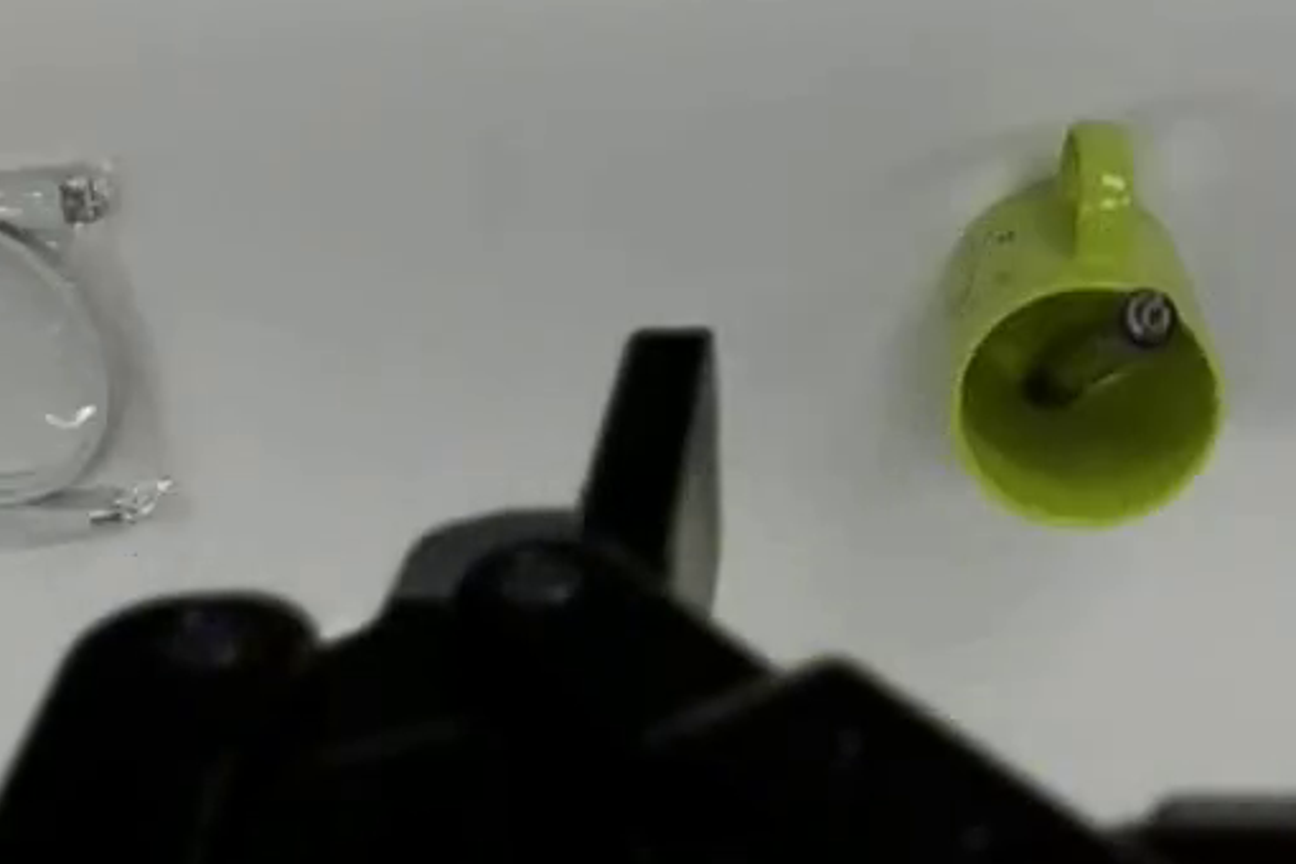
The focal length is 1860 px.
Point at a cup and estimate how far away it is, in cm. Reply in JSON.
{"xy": [1111, 453], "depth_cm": 62.4}
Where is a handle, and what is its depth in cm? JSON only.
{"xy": [1104, 184], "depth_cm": 58.2}
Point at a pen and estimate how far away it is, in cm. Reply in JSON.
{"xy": [1144, 321], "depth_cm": 54.8}
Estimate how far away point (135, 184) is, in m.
0.661
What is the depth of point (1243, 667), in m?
0.720
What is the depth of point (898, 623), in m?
0.717
